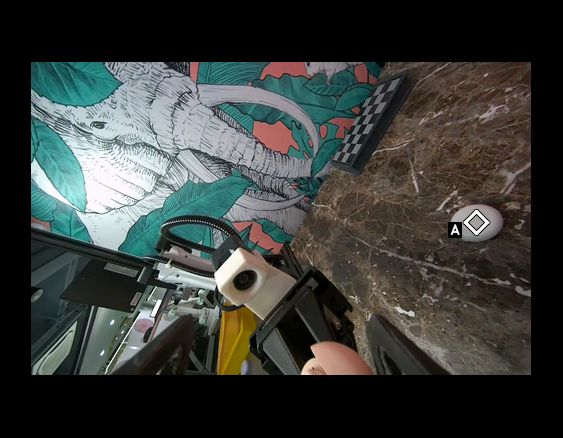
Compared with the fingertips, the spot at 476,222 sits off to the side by 27.0 centimetres to the right.
